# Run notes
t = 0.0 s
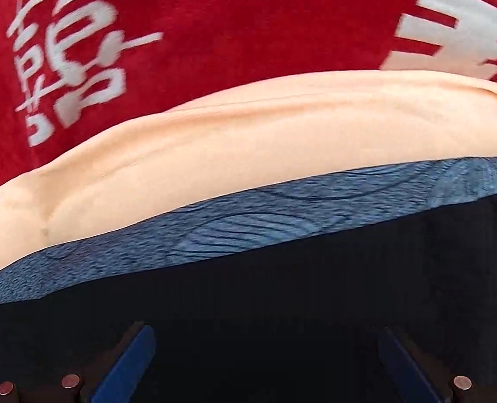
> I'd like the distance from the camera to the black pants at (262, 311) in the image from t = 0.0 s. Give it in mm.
190
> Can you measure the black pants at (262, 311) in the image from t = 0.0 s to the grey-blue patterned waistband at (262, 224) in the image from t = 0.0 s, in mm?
67
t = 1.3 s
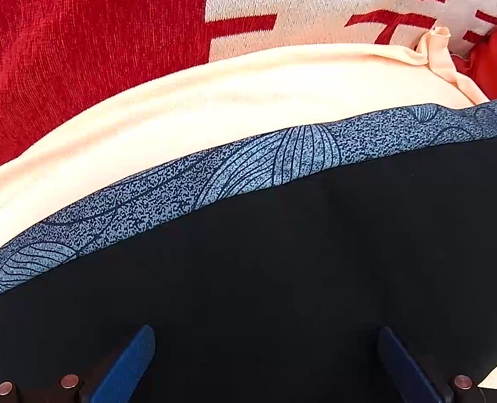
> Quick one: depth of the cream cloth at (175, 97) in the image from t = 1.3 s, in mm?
182
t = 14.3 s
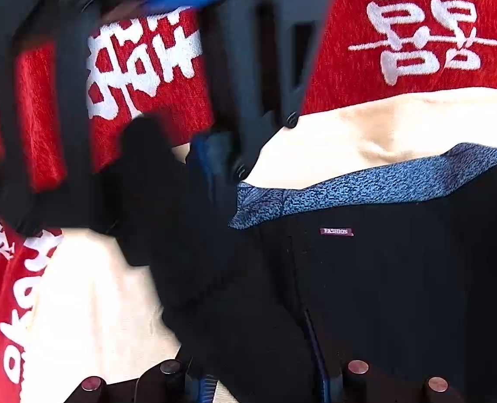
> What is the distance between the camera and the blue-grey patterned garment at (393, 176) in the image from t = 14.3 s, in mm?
176
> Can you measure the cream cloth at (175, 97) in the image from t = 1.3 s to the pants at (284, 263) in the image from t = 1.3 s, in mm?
143
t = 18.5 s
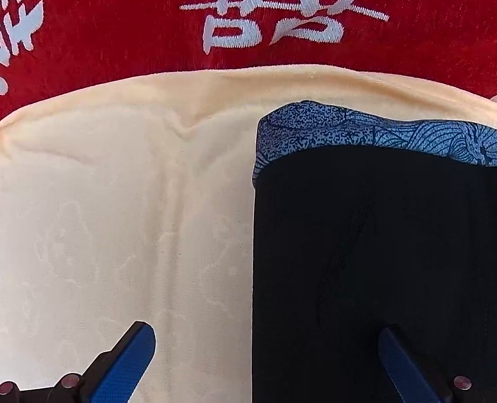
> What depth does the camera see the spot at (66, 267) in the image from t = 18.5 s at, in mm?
201
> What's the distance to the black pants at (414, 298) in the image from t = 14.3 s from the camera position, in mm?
122
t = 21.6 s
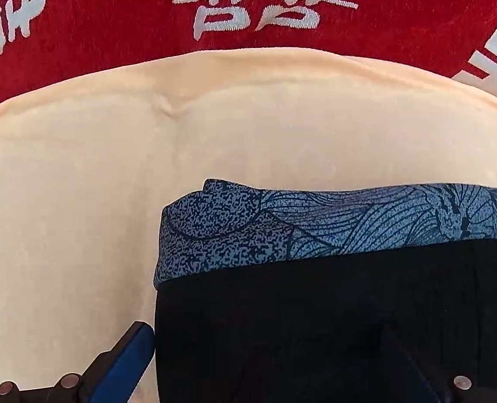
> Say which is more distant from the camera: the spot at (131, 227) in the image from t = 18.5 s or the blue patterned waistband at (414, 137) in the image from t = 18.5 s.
spot at (131, 227) in the image from t = 18.5 s
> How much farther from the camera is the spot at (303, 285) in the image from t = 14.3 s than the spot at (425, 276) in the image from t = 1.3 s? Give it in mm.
45
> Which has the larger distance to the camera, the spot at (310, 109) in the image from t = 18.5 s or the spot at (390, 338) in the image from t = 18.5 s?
spot at (310, 109) in the image from t = 18.5 s
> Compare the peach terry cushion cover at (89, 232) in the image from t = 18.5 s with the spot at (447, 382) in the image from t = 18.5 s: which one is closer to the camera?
spot at (447, 382) in the image from t = 18.5 s
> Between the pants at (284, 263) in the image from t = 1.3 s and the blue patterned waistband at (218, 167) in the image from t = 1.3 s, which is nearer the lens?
pants
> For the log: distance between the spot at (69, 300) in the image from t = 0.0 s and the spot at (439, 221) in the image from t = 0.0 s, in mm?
362
